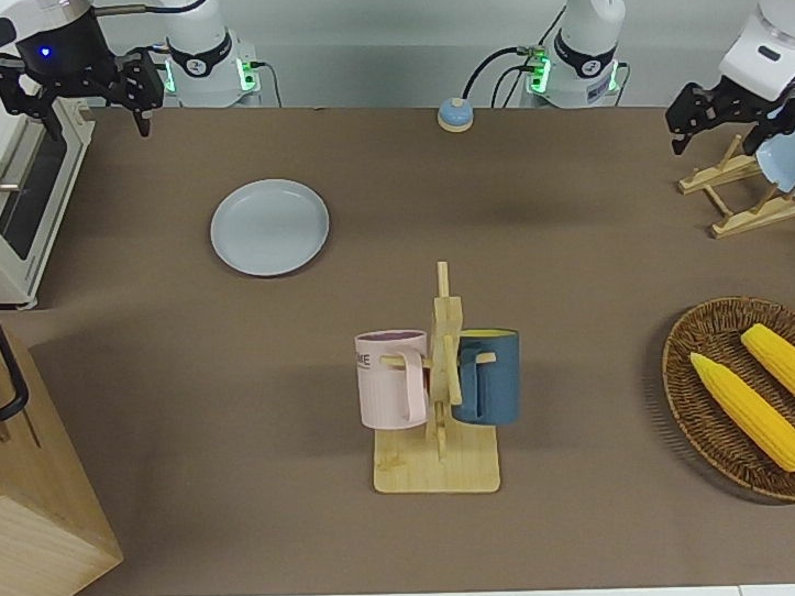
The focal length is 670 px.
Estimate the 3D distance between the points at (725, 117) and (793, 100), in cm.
8.0
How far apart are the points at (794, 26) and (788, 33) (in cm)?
0.8
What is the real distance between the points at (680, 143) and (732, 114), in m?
0.075
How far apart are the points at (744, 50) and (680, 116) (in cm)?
12.7
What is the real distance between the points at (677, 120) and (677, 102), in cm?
2.1
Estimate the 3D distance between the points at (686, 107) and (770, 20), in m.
0.134
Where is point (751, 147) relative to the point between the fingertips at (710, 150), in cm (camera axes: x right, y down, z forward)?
4.5, -0.1, -1.3
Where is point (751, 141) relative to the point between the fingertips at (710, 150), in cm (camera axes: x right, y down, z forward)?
4.5, -0.9, -1.3
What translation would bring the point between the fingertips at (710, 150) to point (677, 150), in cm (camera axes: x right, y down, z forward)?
-4.9, 0.2, -1.8
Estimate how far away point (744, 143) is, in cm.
85.4
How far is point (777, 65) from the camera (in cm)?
65.4
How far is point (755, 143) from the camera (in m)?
0.829
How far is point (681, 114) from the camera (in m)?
0.780
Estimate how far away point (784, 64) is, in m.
0.653
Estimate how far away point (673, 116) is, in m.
0.807
